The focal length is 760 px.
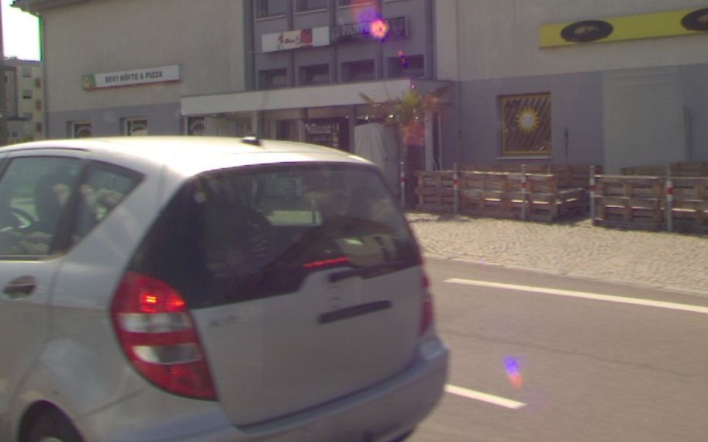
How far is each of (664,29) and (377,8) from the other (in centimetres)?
764

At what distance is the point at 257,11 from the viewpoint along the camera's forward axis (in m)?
22.6

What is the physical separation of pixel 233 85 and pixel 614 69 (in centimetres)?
1184

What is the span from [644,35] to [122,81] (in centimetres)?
1759

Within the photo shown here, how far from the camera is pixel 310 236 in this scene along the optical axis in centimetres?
419

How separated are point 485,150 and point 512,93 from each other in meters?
1.52

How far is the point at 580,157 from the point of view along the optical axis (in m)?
16.9

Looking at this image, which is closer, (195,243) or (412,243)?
(195,243)

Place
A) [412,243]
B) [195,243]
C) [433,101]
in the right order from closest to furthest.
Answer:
[195,243] < [412,243] < [433,101]

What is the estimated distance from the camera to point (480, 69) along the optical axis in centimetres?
1827

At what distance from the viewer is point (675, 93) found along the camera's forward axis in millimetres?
15723

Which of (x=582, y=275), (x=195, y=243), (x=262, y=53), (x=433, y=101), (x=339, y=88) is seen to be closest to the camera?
(x=195, y=243)

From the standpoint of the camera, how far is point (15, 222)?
136 inches

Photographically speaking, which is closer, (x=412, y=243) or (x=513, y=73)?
(x=412, y=243)

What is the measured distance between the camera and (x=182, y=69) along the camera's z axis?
2457 cm

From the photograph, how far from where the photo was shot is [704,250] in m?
10.1

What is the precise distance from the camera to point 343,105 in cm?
1944

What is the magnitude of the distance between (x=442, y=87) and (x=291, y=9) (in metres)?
7.03

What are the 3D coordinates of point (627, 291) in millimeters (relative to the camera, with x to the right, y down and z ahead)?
(3021, 749, 8241)

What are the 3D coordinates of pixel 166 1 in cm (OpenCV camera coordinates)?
(-604, -683, 2492)

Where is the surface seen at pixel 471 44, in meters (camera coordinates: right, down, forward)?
(2.89, -4.18, 18.37)

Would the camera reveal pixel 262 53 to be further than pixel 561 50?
Yes

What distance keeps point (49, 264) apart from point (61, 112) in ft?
90.4
